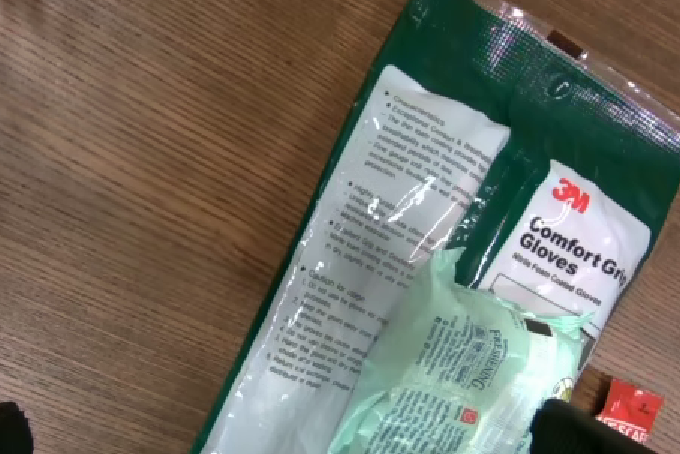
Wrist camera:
(1) After mirroring the image top-to-bottom, is the pale green packet @ 471,360 on the left or right side?
Solution: right
(2) A scanner reads this picture one horizontal line at a time, beginning with the top line. Which of the pale green packet @ 471,360 or the green glove package @ 511,158 does it reach first?
Solution: the green glove package
(3) If the picture were mirrored top-to-bottom, would the pale green packet @ 471,360 then sit nearer the bottom edge than the green glove package @ 511,158?
Solution: no
